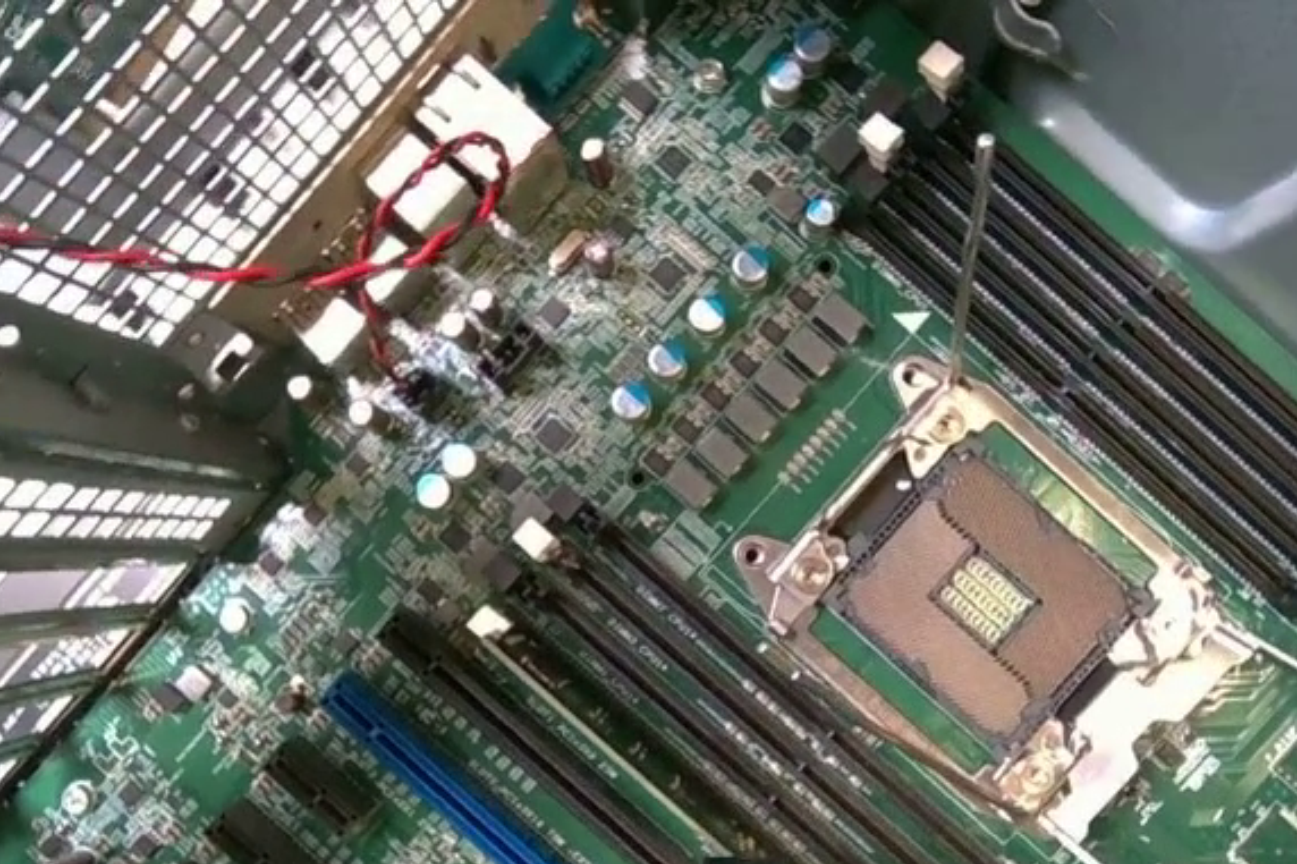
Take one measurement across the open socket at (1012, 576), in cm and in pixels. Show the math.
Actual size: about 7.8 cm
Opposite edges: (878, 729), (1099, 479)
Size in the image = sqrt((1099 - 878)^2 + (729 - 479)^2) = 334 px
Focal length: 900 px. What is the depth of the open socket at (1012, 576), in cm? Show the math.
Distance = focal length * actual size / size in the image = 900 * 7.8 / 334 = 21.0 cm
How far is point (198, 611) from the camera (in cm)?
21.4
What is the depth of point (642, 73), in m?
0.21
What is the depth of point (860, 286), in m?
0.21
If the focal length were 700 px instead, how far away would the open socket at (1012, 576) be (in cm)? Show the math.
Distance = focal length * actual size / size in the image = 700 * 7.8 / 334 = 16.3 cm
